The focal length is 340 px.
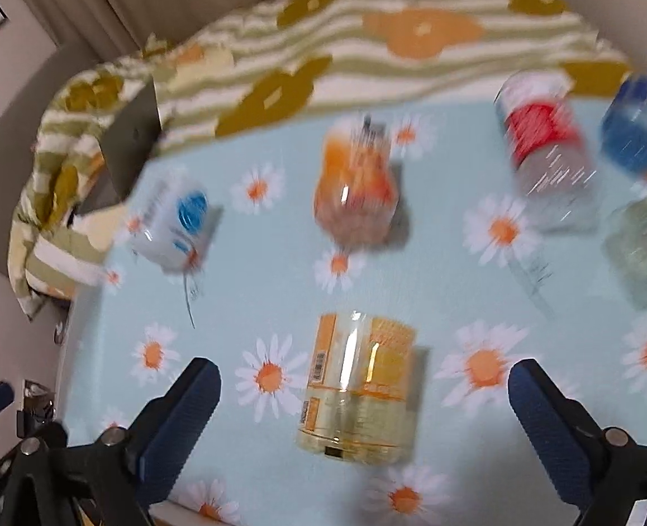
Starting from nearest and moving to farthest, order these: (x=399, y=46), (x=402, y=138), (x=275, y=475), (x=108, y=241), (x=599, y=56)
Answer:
(x=275, y=475), (x=402, y=138), (x=599, y=56), (x=399, y=46), (x=108, y=241)

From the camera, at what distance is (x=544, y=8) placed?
57.3 cm

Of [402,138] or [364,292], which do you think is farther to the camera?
[402,138]

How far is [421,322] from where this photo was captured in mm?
228

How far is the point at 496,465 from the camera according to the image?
0.168 m

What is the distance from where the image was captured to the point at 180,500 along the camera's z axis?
221 mm

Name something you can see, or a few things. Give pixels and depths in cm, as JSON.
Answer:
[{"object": "daisy tablecloth", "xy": [584, 308], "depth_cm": 18.8}]

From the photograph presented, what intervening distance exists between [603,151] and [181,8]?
168.7 cm

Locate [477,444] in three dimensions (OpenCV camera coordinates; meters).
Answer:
(0.094, 0.115, 0.179)

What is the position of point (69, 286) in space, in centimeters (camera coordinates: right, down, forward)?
(-77.8, 6.8, 83.0)

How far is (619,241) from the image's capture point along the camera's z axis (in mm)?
189

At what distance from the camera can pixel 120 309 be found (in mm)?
338

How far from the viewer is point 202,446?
239mm

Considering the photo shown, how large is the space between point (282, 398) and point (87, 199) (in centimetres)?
96.0

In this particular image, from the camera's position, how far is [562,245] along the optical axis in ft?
0.696

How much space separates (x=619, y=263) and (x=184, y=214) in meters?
0.371

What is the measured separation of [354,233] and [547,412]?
189 mm

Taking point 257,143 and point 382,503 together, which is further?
point 257,143
